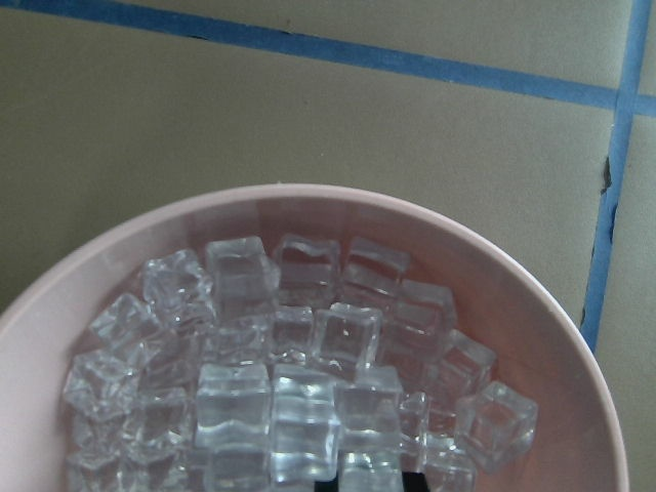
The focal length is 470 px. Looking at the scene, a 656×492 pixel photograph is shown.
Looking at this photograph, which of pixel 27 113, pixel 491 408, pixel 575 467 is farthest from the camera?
pixel 27 113

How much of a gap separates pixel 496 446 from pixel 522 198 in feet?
0.393

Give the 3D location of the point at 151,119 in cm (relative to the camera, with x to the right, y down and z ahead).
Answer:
(-8.1, -5.7, 21.6)

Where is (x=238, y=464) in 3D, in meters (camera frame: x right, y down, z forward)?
(-0.032, 0.078, 0.167)

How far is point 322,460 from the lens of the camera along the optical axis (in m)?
0.164

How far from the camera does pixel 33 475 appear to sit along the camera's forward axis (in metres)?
0.165

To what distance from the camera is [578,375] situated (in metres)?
0.146

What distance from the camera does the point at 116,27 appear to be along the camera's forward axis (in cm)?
21.2

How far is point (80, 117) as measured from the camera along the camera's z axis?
0.697 feet

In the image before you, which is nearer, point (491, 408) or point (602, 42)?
point (491, 408)

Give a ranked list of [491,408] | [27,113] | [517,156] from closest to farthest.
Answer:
[491,408], [27,113], [517,156]

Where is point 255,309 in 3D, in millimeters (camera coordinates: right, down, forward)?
(-27, 24, 173)

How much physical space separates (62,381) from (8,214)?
0.296 ft

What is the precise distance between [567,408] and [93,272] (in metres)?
0.155

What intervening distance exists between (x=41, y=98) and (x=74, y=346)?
0.117 m

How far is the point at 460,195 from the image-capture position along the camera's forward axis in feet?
0.767

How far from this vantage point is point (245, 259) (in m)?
0.172

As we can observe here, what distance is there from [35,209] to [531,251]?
23.7cm

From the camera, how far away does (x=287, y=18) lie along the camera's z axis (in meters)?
0.219

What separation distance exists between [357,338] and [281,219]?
0.179 feet

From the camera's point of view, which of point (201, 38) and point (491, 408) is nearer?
point (491, 408)

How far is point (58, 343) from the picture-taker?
156 millimetres

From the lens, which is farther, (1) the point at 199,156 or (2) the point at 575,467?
(1) the point at 199,156
